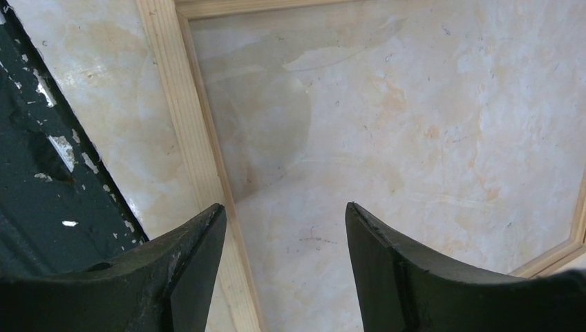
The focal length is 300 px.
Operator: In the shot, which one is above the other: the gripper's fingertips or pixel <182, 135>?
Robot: pixel <182, 135>
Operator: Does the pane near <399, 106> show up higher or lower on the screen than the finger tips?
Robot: higher
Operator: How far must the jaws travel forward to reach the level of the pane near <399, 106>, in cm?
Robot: 8.7 centimetres
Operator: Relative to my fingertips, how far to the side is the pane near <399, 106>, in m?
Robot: 0.079 metres right
